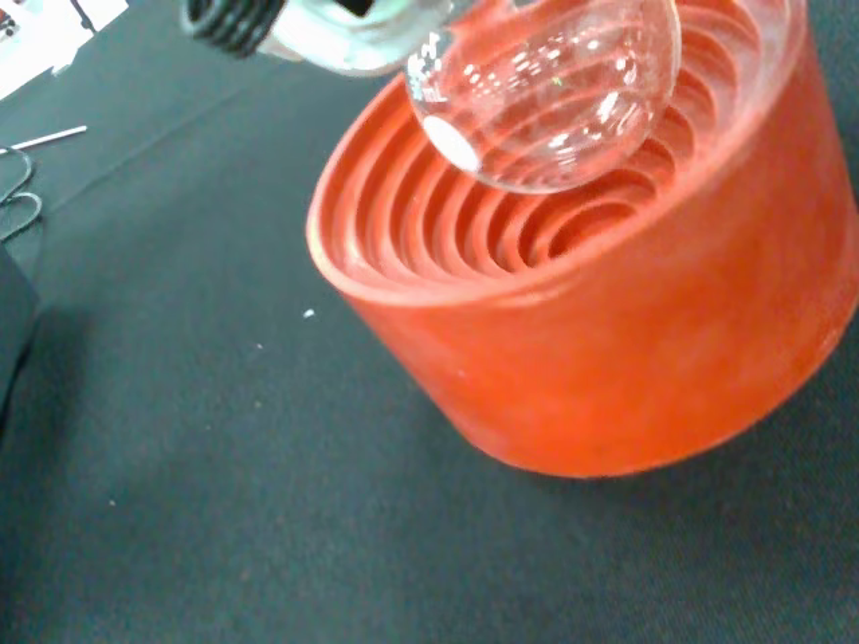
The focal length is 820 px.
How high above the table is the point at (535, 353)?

roughly 3.6 cm

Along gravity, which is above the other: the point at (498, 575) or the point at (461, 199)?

the point at (461, 199)

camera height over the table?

roughly 12.3 cm

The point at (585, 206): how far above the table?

roughly 1.7 cm

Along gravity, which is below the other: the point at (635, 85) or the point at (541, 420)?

the point at (541, 420)

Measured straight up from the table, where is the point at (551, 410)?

roughly 2.1 cm

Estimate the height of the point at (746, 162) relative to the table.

roughly 4.7 cm

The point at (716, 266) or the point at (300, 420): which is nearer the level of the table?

the point at (300, 420)

